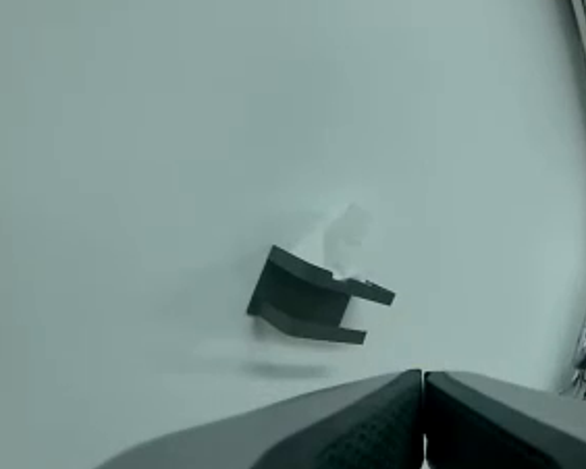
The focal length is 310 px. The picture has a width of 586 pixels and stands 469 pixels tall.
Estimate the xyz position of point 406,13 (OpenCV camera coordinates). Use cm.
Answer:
(16.8, -39.1, 45.2)

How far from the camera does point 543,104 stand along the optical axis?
845 millimetres

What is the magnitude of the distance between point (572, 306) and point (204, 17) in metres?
2.993

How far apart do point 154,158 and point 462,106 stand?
1.956 feet

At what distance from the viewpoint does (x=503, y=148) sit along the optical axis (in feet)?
2.389

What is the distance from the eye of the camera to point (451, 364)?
78.2cm

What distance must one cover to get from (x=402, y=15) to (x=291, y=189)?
1.189 feet

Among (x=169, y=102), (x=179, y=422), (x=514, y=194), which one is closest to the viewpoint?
(x=169, y=102)

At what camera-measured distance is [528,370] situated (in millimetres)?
1384

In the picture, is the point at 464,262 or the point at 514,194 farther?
the point at 514,194

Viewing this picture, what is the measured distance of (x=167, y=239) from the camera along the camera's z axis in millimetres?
360

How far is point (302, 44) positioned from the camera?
1.259 ft

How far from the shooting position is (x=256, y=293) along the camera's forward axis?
0.427 metres

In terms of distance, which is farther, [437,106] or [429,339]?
[429,339]

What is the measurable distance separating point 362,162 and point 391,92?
13.6 centimetres

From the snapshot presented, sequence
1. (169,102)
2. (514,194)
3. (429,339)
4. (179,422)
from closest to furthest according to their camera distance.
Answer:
(169,102), (179,422), (429,339), (514,194)

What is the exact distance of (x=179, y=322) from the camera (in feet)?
1.254

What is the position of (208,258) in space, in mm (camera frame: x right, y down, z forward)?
(-99, 28, 388)

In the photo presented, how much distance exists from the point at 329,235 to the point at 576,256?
2.275m

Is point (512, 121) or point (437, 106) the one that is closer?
point (437, 106)

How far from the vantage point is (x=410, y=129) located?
1.693 feet

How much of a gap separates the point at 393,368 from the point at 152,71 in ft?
2.145

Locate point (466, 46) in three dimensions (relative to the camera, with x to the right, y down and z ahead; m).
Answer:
(0.355, -0.430, 0.555)
